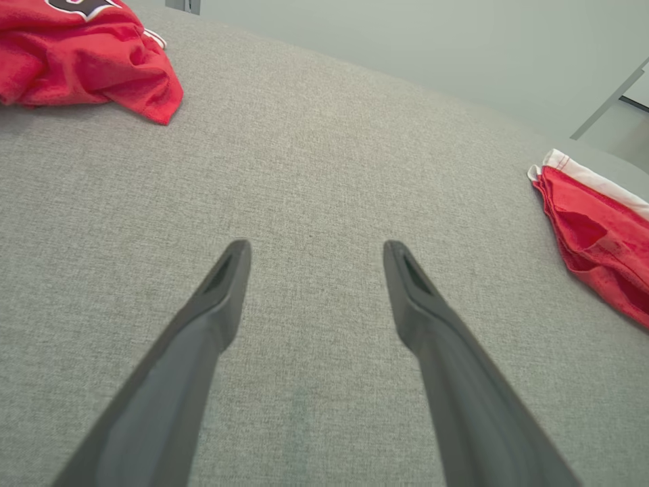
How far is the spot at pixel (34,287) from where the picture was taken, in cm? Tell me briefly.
The spot at pixel (34,287) sits 14.6 centimetres from the camera.
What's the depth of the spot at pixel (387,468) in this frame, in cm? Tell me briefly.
From the viewpoint of this photo, the spot at pixel (387,468) is 17.1 centimetres away.
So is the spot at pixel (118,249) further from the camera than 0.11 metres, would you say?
yes
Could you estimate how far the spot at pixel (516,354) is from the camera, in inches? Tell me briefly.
The spot at pixel (516,354) sits 8.6 inches from the camera.
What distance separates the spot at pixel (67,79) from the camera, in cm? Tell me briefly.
Relative to the camera, the spot at pixel (67,79) sits at a depth of 17.9 centimetres.
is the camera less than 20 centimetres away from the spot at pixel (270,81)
no
